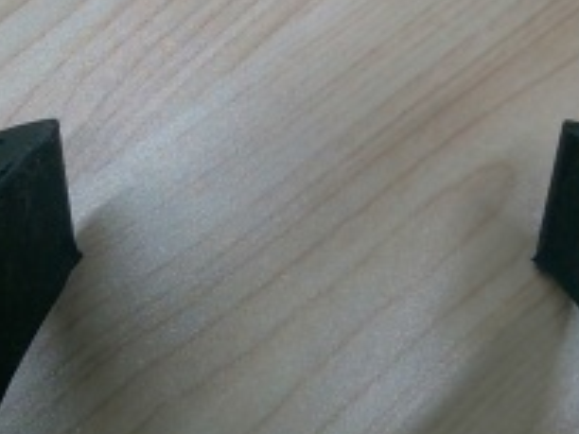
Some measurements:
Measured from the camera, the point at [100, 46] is 12 centimeters away.
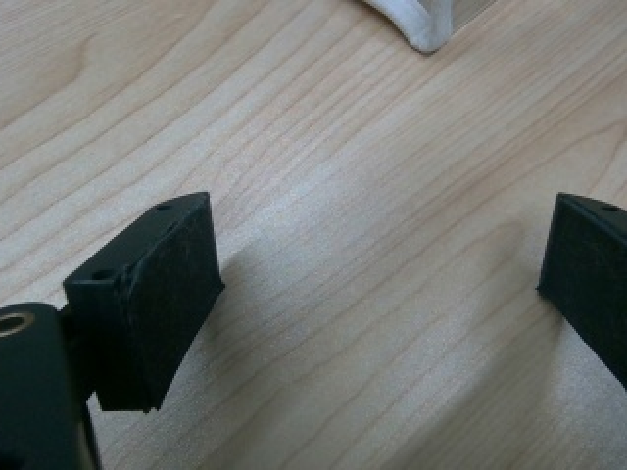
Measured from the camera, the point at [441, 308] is 10 centimeters away.
